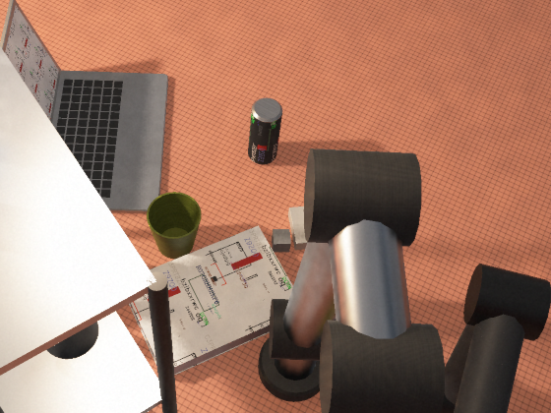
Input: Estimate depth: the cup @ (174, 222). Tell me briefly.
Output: Measured from the camera, the cup @ (174, 222) is 1.37 m away.
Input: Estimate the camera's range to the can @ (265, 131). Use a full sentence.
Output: The camera sees the can @ (265, 131) at a depth of 1.38 m.
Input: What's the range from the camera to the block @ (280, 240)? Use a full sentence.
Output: The z-distance from the camera to the block @ (280, 240) is 1.35 m.
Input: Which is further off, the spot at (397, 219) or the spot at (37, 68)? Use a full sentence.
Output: Depth comparison of the spot at (397, 219) and the spot at (37, 68): the farther is the spot at (37, 68).
